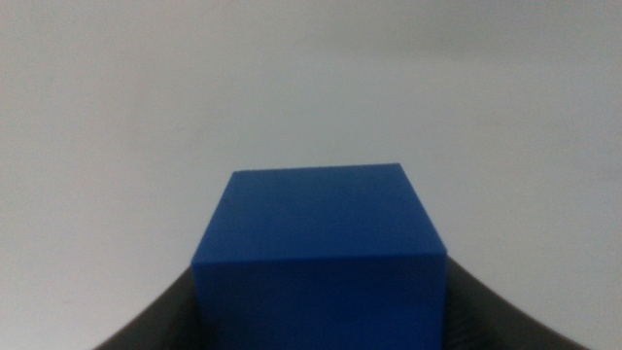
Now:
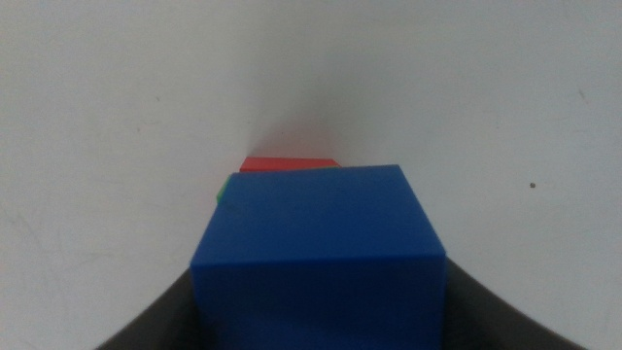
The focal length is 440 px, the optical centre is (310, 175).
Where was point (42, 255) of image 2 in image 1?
[599, 148]
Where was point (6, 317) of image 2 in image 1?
[539, 208]
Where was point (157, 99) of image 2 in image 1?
out of view
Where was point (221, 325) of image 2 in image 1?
on the gripper
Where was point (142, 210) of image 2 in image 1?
out of view
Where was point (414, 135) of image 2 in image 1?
out of view
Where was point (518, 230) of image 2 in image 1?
out of view
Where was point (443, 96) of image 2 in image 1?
out of view
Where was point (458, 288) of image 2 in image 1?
on the gripper
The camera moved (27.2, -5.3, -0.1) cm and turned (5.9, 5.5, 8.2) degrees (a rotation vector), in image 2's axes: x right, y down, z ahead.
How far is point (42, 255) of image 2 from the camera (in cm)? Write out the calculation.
In image 1: (599, 148)
Lens distortion: small
Corrected for the turn = (599, 148) rotated by (-5.9, -5.5, -8.2) degrees = (538, 158)
Shift in x = 538 - 42 = 496 px
Pixels from centre = 538 - 310 = 228 px
Depth = (focal length * move right - pixels from centre * move ahead) / shift = (440 * 27.2 - 228 * (-0.1)) / 496 = (11968 - (-22.8)) / 496 = 11990.8 / 496 = 24.2 cm
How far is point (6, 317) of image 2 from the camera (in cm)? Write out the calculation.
In image 1: (539, 208)
Lens distortion: small
Corrected for the turn = (539, 208) rotated by (-5.9, -5.5, -8.2) degrees = (495, 222)
Shift in x = 495 - 6 = 489 px
Pixels from centre = 495 - 310 = 185 px
Depth = (focal length * move right - pixels from centre * move ahead) / shift = (440 * 27.2 - 185 * (-0.1)) / 489 = (11968 - (-18.5)) / 489 = 11986.5 / 489 = 24.5 cm
